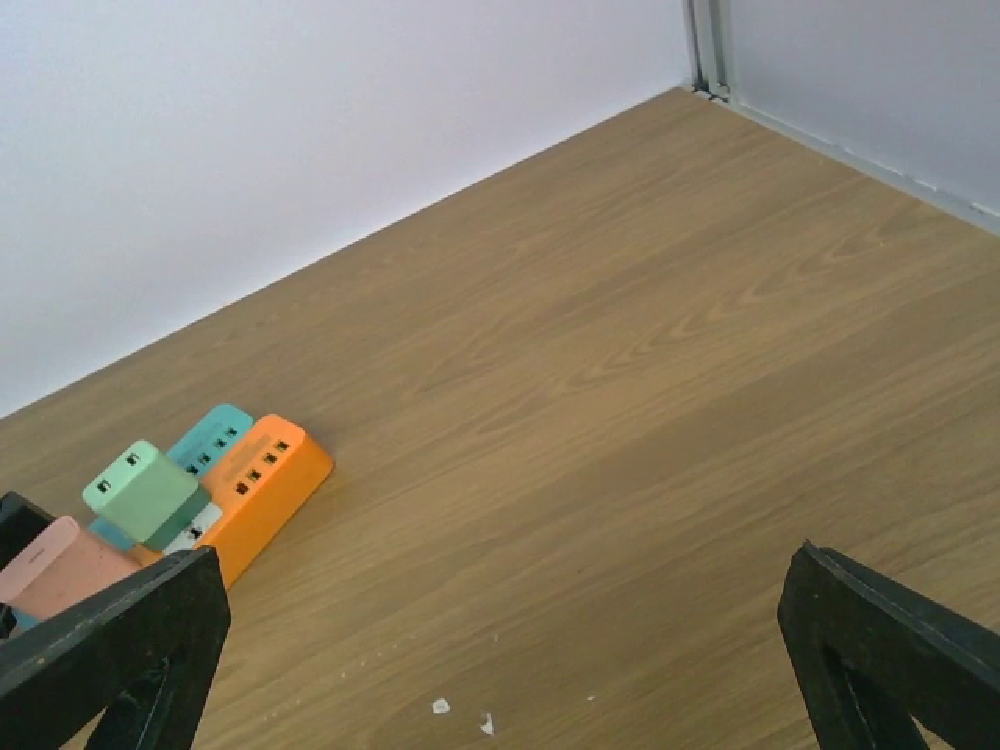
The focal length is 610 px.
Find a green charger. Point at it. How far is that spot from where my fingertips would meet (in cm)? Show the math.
Where the fingertips would meet: at (505, 587), depth ≈ 9.6 cm
Green charger: at (144, 492), depth ≈ 30.7 cm
Ahead = object depth − fingertip depth = 30.7 − 9.6 = 21.1 cm
Right of the fingertips ≈ -18.2 cm
Down from the fingertips ≈ 2.6 cm
Distance = √(ahead² + right² + down²) = √(21.1² + (-18.2)² + 2.6²) = 28.0 cm
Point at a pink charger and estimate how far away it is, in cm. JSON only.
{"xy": [67, 563], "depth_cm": 28.7}
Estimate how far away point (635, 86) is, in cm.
59.0
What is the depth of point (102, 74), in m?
0.461
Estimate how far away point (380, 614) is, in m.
0.287
